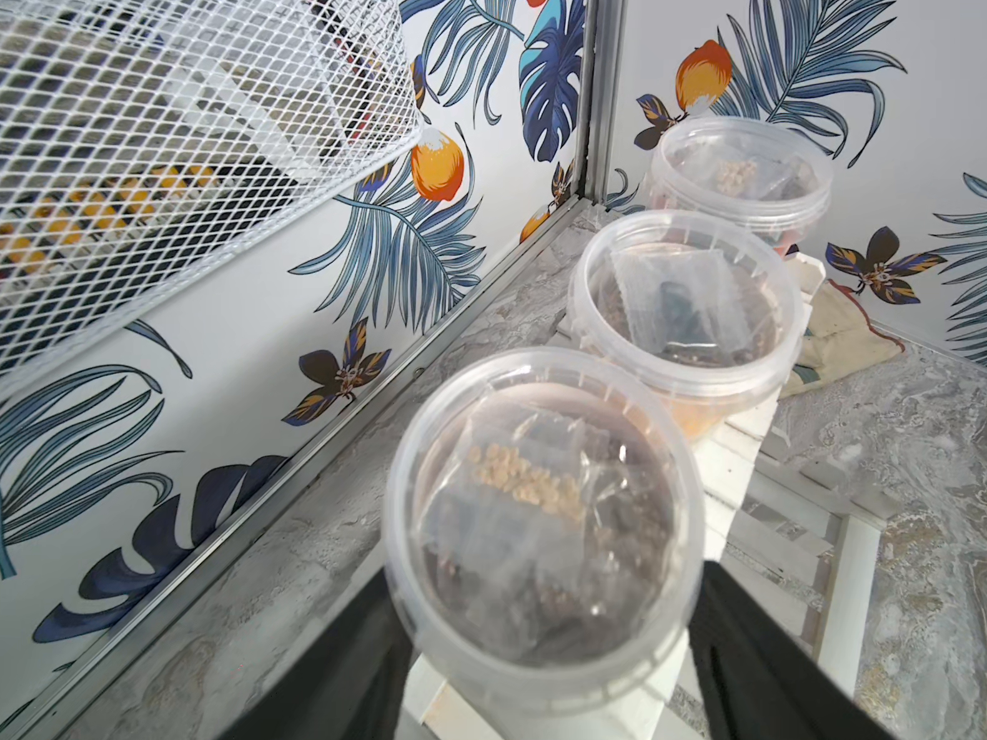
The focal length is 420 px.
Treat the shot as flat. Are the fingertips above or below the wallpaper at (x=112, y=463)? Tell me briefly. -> In the shot, the fingertips are below the wallpaper at (x=112, y=463).
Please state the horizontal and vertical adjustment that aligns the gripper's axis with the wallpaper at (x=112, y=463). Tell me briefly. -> Move the gripper 34.0 centimeters left and 13.2 centimeters down.
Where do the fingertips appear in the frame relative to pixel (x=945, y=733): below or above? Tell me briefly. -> In the frame, the fingertips are above pixel (x=945, y=733).
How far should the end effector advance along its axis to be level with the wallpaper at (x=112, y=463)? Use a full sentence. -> The gripper's remaining advance to be level with the wallpaper at (x=112, y=463) is 19.0 centimeters.
